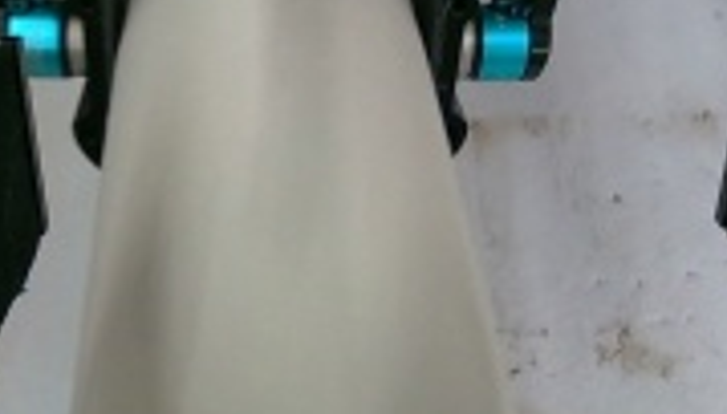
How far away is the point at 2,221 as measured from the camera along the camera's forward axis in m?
0.093

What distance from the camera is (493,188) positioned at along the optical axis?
0.262 meters

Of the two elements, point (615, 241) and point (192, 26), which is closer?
point (192, 26)

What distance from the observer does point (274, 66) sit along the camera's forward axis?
12.7cm

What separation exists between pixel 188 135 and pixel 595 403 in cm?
16.0

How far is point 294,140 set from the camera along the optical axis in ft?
0.390

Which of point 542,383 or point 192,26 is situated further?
point 542,383

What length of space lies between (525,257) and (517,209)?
15 mm

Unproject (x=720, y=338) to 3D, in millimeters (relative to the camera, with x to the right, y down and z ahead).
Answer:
(97, 35, 250)

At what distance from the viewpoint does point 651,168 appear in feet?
0.873

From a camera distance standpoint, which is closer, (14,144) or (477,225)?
(14,144)

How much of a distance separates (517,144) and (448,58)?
107 mm

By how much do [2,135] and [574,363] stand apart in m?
0.187

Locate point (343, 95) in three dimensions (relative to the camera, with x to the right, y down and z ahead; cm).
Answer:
(-0.3, -1.6, 12.7)

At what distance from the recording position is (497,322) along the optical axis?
249 mm

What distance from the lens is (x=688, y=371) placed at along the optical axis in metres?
0.246

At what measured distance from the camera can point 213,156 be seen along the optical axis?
11.8 centimetres
